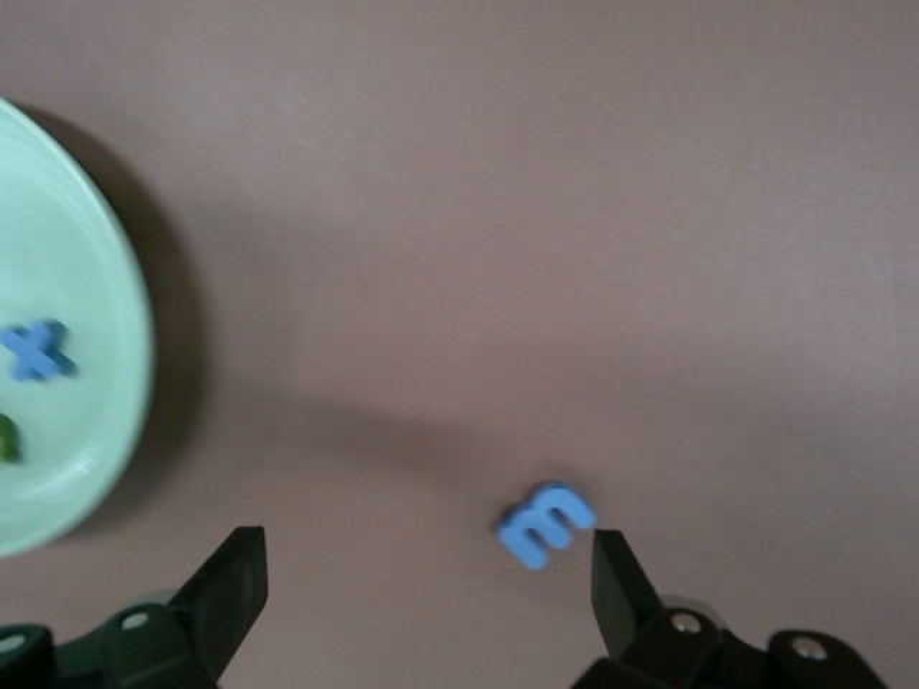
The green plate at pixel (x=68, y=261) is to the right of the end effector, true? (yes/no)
no

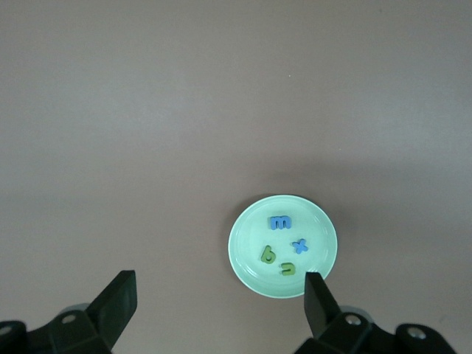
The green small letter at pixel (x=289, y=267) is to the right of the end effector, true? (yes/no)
yes

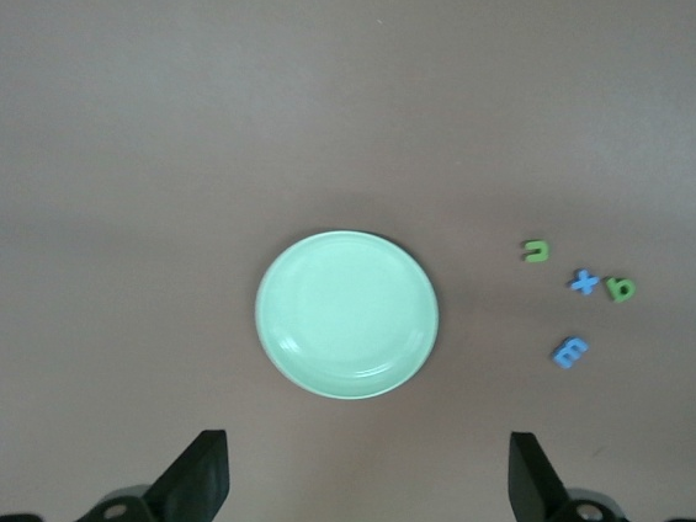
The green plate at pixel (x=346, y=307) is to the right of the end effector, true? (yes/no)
no

